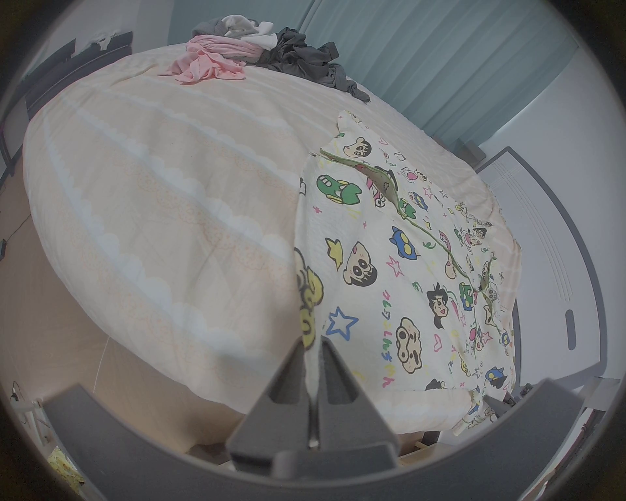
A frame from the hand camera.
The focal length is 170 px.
<question>How far does the camera sit from the spot at (243, 286)?
[1] 0.186 m
[2] 0.108 m
[3] 0.063 m</question>
<answer>2</answer>
<question>I'm checking: the spot at (389, 236) further than 0.3 m from the camera?
[1] Yes
[2] No</question>
<answer>2</answer>
<question>Can you tell me which is farther away, the spot at (309, 256) or the spot at (445, 155)?
[1] the spot at (309, 256)
[2] the spot at (445, 155)</question>
<answer>2</answer>
<question>Compare the depth of the spot at (234, 118) and the spot at (165, 306); which is closer to the camera?
[1] the spot at (234, 118)
[2] the spot at (165, 306)</question>
<answer>2</answer>
